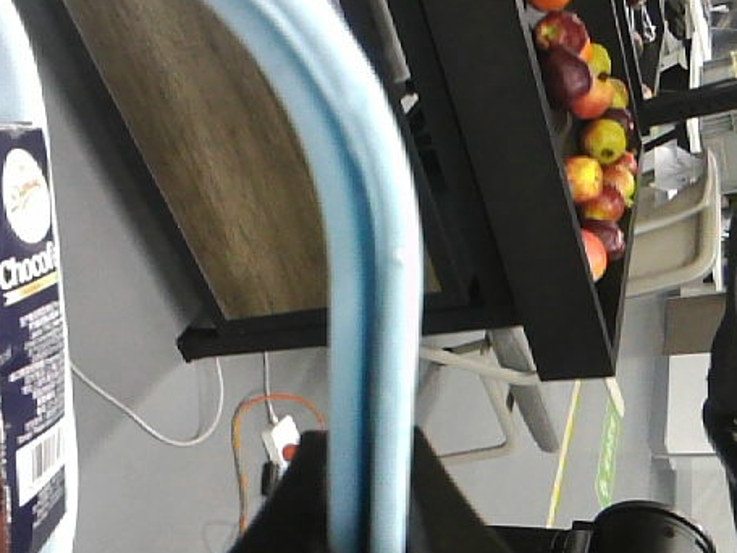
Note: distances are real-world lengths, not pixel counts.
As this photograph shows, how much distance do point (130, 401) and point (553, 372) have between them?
0.69 meters

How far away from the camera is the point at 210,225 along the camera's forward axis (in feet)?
4.34

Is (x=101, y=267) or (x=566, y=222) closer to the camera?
(x=566, y=222)

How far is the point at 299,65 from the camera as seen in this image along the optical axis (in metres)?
0.08

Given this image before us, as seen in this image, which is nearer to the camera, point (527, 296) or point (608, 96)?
point (527, 296)

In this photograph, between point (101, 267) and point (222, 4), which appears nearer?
point (222, 4)

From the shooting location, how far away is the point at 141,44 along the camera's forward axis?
3.885 ft

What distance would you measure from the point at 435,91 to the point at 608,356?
42.2cm

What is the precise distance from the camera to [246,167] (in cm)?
121.9

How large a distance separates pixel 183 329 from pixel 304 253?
0.35 m

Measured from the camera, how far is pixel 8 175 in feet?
0.72

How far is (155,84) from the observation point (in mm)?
1215

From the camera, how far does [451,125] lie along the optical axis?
100.4cm

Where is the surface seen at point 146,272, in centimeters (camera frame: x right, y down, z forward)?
(-39.0, -0.7, 139.7)

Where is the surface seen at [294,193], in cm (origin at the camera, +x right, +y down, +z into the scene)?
(-11.2, -12.6, 120.7)

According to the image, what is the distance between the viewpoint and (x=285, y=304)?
134.9cm

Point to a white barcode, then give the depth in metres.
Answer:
(44, 456), 0.236 metres

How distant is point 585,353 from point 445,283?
0.735 ft
